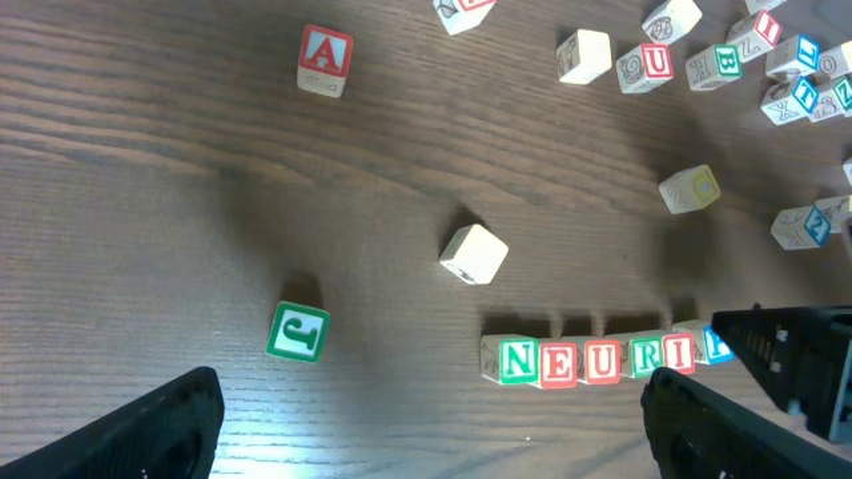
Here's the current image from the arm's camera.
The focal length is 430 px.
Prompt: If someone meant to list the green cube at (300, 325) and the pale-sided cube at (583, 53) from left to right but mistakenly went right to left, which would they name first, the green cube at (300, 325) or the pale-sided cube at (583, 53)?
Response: the pale-sided cube

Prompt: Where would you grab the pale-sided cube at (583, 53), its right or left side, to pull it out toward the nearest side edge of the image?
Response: right

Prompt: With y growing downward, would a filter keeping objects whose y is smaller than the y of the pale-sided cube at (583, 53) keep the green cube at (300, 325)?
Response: no

